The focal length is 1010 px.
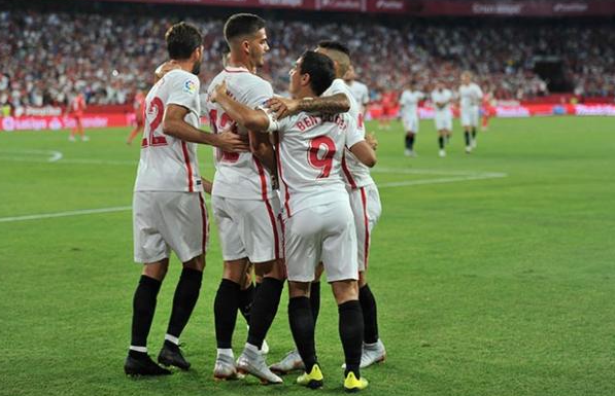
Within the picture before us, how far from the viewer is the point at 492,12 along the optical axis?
74.5 metres

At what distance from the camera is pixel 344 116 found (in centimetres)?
639

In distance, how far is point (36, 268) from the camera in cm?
1078

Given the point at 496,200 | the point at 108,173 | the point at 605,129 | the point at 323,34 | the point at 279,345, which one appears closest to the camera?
the point at 279,345

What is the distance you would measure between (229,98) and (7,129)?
1552 inches

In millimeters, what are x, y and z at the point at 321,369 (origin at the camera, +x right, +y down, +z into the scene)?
(98, 1167, 6824)

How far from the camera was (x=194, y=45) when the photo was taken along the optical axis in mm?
6810

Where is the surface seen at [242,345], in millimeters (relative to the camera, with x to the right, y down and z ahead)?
(-488, 1108, 7575)

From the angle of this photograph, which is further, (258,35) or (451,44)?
(451,44)

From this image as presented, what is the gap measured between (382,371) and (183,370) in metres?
1.35

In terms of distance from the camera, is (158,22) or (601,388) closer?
(601,388)

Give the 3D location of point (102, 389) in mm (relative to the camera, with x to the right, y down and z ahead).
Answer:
(-1288, 1204, 6335)

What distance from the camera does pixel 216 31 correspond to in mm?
62133

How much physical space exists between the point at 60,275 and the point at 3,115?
36280 mm

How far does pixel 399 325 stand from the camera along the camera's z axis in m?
8.17

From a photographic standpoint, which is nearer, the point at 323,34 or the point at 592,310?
the point at 592,310

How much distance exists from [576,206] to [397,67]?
173 feet

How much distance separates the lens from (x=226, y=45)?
22.8 ft

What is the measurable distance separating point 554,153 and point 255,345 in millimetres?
23455

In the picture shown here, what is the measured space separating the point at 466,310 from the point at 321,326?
1.36m

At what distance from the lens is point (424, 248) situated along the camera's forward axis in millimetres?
12123

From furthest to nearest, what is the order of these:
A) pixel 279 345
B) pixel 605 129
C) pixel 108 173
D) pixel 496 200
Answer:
pixel 605 129 > pixel 108 173 > pixel 496 200 > pixel 279 345

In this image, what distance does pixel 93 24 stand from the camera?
57.6 meters
